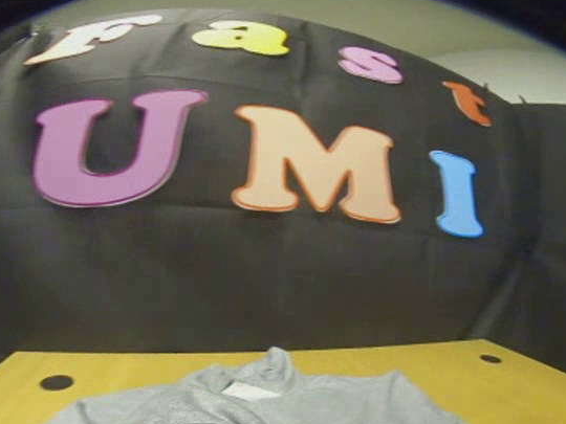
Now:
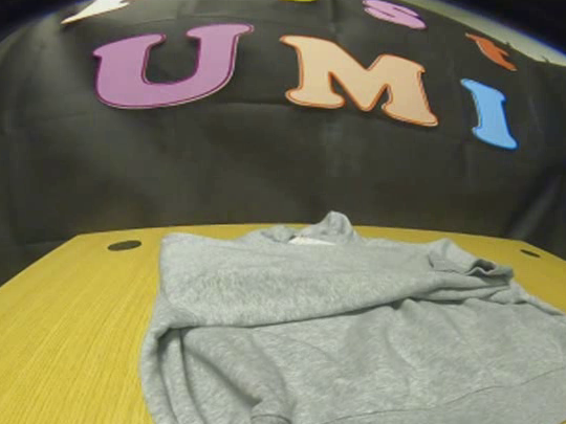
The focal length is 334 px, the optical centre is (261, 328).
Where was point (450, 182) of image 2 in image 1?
[409, 290]
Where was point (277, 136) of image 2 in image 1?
[221, 249]
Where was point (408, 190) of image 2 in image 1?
[362, 303]
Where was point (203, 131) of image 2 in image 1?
[141, 243]
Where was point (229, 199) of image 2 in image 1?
[168, 320]
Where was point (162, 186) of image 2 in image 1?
[98, 305]
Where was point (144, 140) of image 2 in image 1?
[78, 252]
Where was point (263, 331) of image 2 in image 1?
out of view
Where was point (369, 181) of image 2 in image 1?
[320, 296]
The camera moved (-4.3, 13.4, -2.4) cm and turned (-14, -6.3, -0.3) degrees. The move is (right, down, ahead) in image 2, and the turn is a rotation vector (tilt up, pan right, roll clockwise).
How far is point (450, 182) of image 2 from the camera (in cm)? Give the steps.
Match in image 1: (409, 290)
Lens distortion: too large to triangulate
Estimated depth ≈ 61.7 cm
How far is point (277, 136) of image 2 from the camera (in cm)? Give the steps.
Match in image 1: (221, 249)
Lens distortion: too large to triangulate
Estimated depth ≈ 58.7 cm
